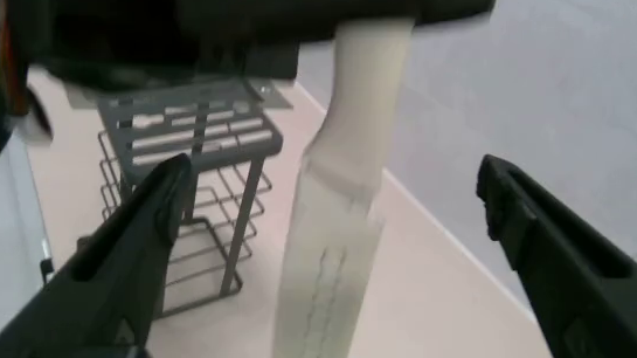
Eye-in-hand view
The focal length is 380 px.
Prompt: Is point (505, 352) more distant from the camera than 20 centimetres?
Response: yep

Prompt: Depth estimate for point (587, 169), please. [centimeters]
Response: 41.5 centimetres

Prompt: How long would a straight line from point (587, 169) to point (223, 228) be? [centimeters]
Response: 41.3 centimetres

